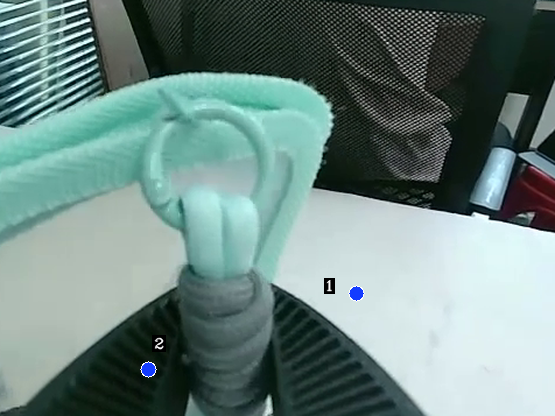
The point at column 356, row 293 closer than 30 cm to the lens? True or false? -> False.
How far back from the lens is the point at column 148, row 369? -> 9.9 cm.
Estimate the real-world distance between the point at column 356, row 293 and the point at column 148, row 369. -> 28.1 cm.
